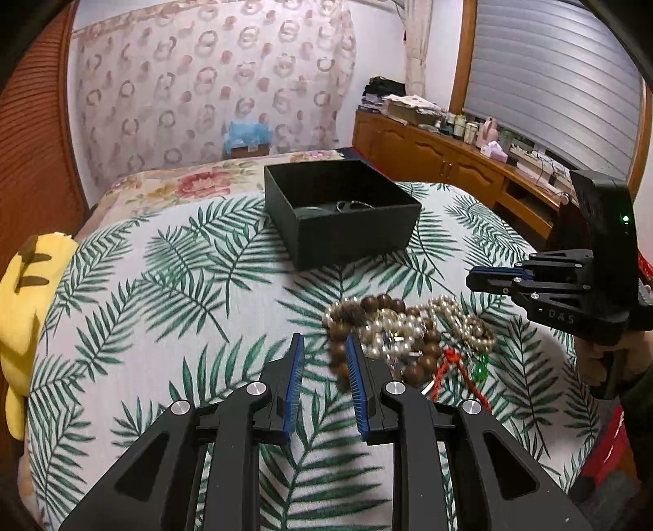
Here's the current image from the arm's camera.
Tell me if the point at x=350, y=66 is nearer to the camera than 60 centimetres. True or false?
False.
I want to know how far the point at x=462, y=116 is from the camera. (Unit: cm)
I'd say 140.8 centimetres.
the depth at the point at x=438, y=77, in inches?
55.9 inches or so.
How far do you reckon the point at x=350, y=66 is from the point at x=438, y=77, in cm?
It comes to 74.7 centimetres.
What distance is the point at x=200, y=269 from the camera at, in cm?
Close to 21.5 centimetres.
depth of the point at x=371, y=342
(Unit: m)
Approximately 0.155 metres.
